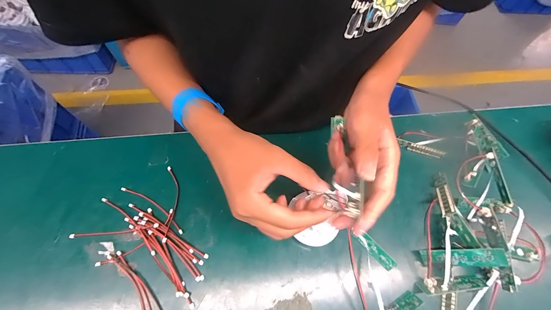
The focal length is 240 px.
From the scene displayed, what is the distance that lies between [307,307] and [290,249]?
0.067 meters

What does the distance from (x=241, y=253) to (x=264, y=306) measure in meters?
0.066

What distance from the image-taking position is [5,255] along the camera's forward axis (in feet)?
0.956

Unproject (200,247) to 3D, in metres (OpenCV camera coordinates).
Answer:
(-0.095, 0.117, 0.305)

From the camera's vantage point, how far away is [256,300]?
0.285 meters

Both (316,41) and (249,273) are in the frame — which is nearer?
(316,41)

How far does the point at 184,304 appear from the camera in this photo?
0.277m

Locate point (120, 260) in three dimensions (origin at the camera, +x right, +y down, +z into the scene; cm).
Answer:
(-18.9, 12.9, 29.2)

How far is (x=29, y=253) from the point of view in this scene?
29.2cm

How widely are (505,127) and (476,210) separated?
0.194 metres

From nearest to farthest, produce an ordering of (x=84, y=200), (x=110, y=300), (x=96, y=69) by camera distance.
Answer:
(x=110, y=300) → (x=84, y=200) → (x=96, y=69)

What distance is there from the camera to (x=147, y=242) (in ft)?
0.990

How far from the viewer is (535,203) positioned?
383 mm

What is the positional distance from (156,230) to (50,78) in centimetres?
158.7

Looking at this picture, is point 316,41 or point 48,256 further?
point 48,256

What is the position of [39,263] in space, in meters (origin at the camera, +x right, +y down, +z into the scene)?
(-0.285, 0.131, 0.289)

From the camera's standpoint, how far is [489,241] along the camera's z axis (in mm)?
312

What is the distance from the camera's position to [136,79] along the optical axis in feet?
4.650

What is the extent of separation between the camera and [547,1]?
67.43 inches

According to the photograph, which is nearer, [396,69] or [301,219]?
[301,219]

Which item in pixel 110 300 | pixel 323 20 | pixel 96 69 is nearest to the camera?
pixel 323 20

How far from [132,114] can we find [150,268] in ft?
4.705

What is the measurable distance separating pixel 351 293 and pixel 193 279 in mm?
194
